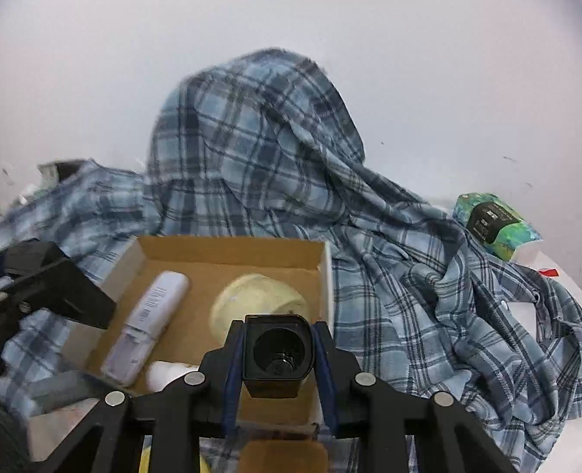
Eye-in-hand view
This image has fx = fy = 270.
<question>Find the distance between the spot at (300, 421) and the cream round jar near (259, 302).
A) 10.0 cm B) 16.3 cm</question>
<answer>A</answer>
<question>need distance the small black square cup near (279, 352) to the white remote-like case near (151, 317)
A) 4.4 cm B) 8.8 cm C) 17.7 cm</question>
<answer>C</answer>
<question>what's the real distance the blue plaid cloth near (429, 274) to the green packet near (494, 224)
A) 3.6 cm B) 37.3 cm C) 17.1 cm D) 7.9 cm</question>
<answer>C</answer>
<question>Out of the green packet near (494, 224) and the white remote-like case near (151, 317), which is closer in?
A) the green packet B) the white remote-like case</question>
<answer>B</answer>
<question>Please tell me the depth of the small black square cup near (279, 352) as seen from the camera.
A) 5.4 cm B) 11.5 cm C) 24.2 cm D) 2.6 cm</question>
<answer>B</answer>
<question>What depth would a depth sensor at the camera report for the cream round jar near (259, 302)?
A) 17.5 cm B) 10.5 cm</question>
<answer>A</answer>
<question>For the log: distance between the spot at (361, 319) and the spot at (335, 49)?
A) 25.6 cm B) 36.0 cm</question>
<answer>B</answer>
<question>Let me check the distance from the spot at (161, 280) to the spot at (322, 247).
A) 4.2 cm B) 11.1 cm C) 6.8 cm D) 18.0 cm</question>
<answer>D</answer>
